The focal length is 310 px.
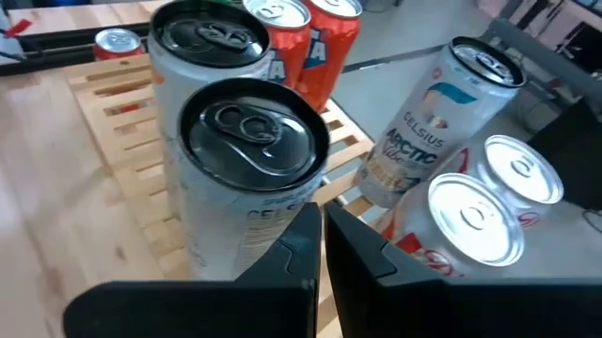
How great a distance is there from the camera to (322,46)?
0.276 meters

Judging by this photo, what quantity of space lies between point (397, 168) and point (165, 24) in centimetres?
19.8

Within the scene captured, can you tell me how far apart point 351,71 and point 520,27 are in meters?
1.383

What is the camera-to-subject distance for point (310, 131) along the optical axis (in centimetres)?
12.0

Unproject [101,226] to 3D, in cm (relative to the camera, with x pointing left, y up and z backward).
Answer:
(24.9, -7.7, -38.4)

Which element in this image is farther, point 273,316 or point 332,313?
point 332,313

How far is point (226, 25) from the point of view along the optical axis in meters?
0.149

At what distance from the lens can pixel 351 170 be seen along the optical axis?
33.0 centimetres

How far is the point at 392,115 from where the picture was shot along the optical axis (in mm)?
2137

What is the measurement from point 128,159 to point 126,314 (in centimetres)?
26.4

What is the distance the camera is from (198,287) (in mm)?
34

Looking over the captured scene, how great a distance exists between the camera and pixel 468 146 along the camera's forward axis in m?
0.209

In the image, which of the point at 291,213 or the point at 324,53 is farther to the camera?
the point at 324,53

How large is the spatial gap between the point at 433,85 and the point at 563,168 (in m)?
2.221

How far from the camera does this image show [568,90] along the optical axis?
7.436 ft

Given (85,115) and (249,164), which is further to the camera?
(85,115)

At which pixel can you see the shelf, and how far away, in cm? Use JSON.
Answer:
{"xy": [112, 103], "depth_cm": 29.5}

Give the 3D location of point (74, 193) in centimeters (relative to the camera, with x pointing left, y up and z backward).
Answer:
(29.5, -3.6, -40.0)
